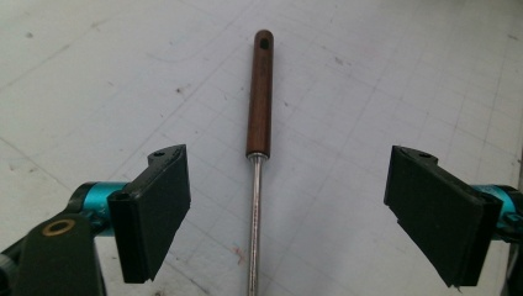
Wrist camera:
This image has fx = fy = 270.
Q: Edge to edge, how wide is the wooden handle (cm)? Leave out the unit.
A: 1.5
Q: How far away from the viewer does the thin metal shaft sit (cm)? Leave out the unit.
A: 18.4
